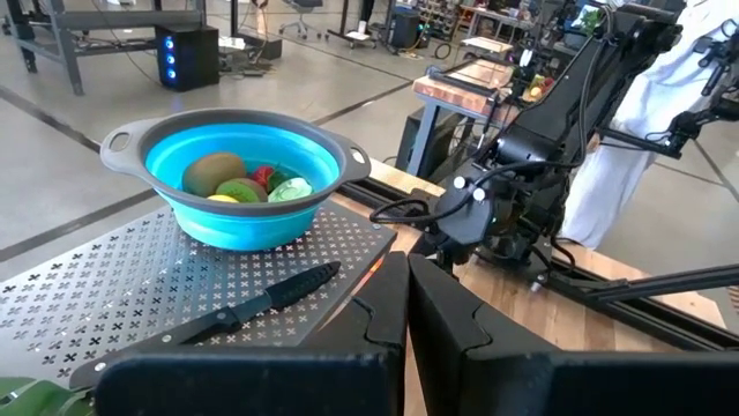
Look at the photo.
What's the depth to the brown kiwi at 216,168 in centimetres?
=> 38.7 cm
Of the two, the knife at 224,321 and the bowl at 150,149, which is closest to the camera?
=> the knife
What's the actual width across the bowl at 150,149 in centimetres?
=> 18.8 cm
